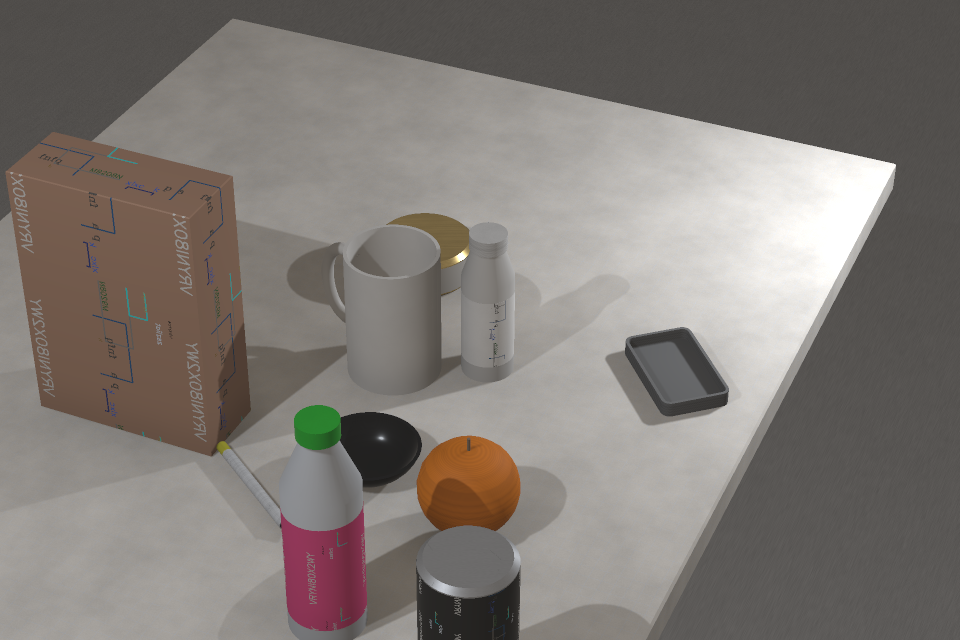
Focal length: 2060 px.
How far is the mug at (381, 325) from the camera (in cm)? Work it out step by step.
Physical span ≈ 13.2 cm
Endpoints: (380, 226), (382, 394)
Apparent span = sqrt((382 - 380)^2 + (394 - 226)^2) = 168 px
Depth = focal length * physical span / apparent span = 2060 * 13.2 / 168 = 161.9 cm
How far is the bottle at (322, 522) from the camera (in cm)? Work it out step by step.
Physical span ≈ 5.4 cm
Endpoints: (281, 524), (363, 521)
Apparent span = sqrt((363 - 281)^2 + (524 - 521)^2) = 82 px
Depth = focal length * physical span / apparent span = 2060 * 5.4 / 82 = 135.7 cm
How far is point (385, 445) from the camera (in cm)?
157.2
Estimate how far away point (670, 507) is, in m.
1.52
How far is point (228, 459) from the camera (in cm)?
155.7
